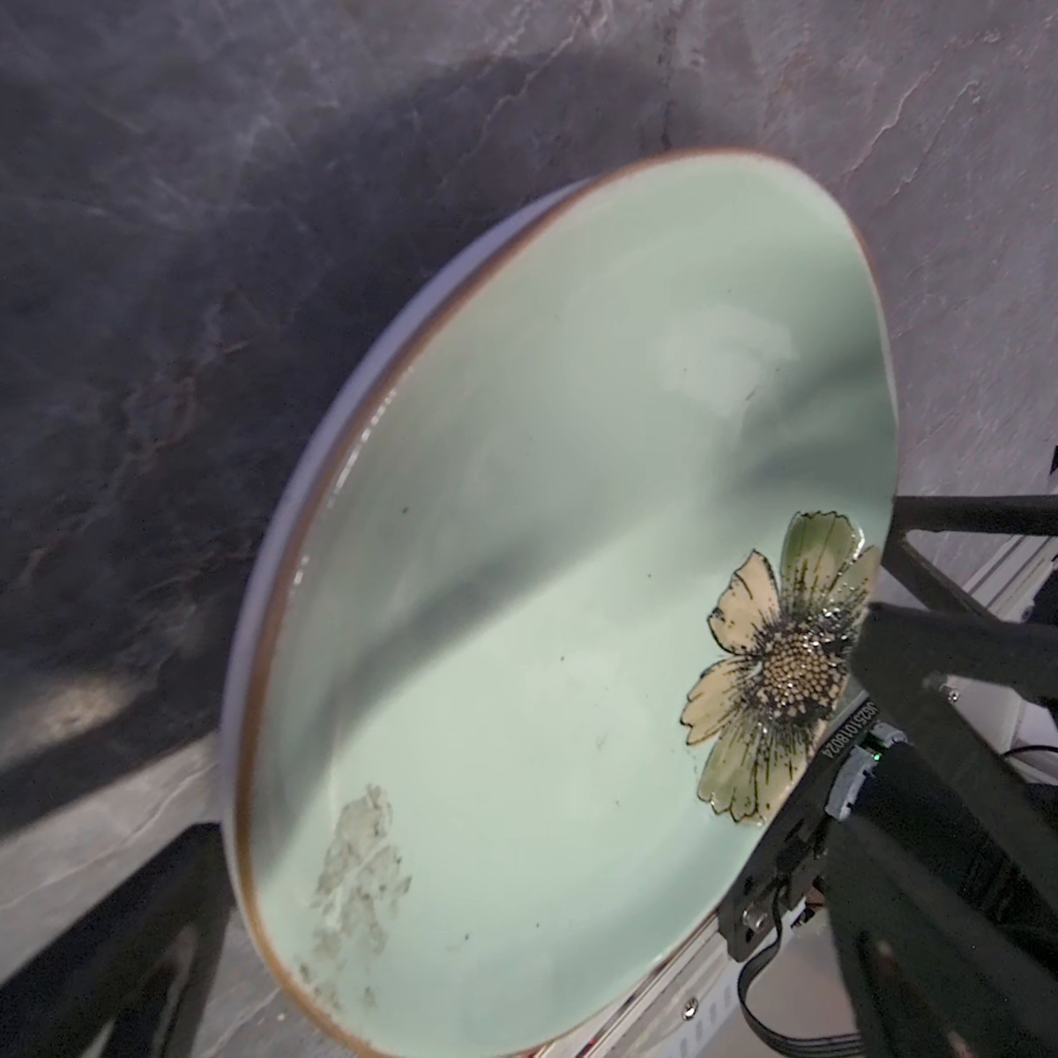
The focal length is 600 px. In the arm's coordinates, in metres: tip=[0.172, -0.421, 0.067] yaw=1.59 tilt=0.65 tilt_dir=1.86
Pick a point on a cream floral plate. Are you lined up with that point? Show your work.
Cream floral plate: at (519, 740)
Where the gripper would land if lowered straight down: (410, 748)
Gap right in the picture ≈ 0.031 m
Gap up in the picture ≈ -0.014 m
Picture right, in the arm's axes = (cos(yaw), sin(yaw)) = (cos(1.59), sin(1.59)) = (-0.019, 1.000)
Picture up, in the arm's axes = (-sin(yaw), cos(yaw)) = (-1.000, -0.019)
Move = gap right × picture right + gap up × picture up = 0.031 × (-0.019, 1.000) + (-0.014) × (-1.000, -0.019) = (0.013, 0.031) m
New position = tip + move = (0.172, -0.421) + (0.013, 0.031) = (0.185, -0.390) m
Distance to move = √(0.013² + 0.031²) = 0.034 m
Lined up (within 0.02 m)? 0.034 ≥ 0.02, so no
